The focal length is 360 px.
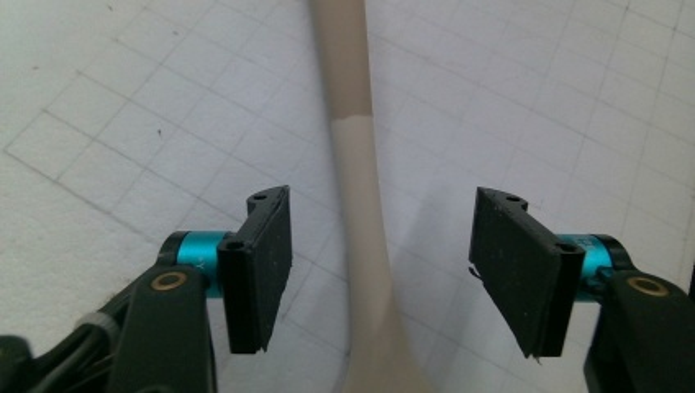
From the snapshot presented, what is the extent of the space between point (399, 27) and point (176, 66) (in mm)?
97

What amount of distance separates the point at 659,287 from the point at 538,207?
0.077 meters

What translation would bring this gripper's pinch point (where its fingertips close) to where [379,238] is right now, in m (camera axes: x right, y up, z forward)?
(0.002, -0.007, 0.013)

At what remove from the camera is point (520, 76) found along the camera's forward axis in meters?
0.154

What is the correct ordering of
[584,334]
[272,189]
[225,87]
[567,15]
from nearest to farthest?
[272,189], [584,334], [225,87], [567,15]

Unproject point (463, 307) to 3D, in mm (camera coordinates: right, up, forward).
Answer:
(39, -38, 121)

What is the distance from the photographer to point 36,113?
13.4 centimetres

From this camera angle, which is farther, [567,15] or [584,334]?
[567,15]

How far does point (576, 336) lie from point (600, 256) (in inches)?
2.46

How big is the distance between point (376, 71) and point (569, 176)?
0.290 feet

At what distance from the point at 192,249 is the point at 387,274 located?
6.7 centimetres

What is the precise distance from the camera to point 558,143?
0.144 meters

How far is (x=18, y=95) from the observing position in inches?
5.37

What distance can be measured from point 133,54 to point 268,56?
55 mm

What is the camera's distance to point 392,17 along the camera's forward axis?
160 millimetres

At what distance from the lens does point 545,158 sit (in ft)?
0.464

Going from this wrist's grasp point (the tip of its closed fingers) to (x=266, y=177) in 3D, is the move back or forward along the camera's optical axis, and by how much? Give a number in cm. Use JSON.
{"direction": "forward", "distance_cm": 1.8}

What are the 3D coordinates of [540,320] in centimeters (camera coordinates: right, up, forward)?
(3.7, -2.4, 6.8)

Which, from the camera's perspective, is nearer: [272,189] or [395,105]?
[272,189]

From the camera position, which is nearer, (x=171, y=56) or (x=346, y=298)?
(x=346, y=298)

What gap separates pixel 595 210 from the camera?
0.444 feet

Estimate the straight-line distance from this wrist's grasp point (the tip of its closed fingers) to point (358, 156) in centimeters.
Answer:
3.3

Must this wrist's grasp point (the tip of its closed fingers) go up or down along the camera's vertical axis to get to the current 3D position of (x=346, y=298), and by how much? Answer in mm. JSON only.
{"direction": "down", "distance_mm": 27}

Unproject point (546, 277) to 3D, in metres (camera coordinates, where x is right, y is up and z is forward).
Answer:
(0.037, -0.015, 0.066)

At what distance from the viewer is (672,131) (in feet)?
0.489

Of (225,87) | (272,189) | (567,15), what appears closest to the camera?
(272,189)

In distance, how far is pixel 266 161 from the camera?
134mm
